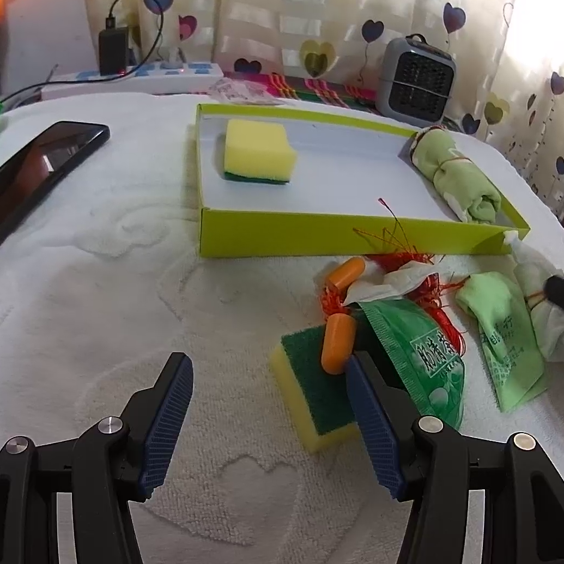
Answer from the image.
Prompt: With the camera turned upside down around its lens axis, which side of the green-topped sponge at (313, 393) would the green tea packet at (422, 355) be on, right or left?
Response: left

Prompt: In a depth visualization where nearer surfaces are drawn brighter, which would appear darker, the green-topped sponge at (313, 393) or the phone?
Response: the phone

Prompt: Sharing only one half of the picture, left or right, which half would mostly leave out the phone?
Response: right

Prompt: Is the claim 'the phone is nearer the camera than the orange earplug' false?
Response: yes

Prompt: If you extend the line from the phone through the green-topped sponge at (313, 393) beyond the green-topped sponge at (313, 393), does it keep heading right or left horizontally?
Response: right

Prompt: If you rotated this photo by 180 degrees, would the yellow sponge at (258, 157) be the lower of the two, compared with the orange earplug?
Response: yes

